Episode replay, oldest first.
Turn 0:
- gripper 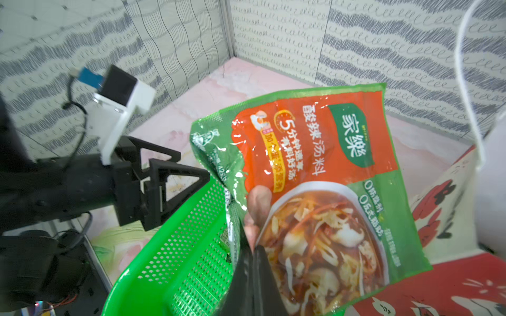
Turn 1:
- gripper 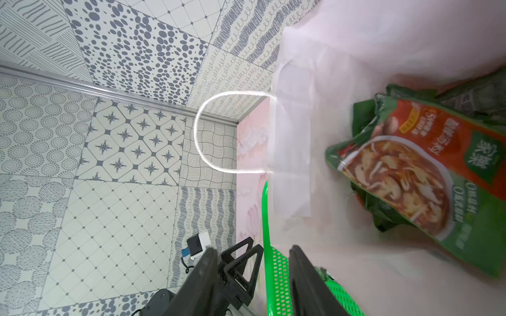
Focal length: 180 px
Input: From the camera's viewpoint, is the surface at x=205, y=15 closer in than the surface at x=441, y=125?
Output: no
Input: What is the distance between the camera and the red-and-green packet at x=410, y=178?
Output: 0.190 meters
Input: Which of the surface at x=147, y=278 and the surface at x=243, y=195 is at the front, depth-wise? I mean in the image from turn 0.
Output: the surface at x=243, y=195
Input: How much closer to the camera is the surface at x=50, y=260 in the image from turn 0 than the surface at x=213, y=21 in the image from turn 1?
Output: 0.165 meters
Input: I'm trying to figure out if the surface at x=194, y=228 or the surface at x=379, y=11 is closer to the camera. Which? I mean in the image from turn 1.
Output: the surface at x=379, y=11
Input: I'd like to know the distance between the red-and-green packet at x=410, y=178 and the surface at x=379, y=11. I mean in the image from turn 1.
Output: 0.156 meters
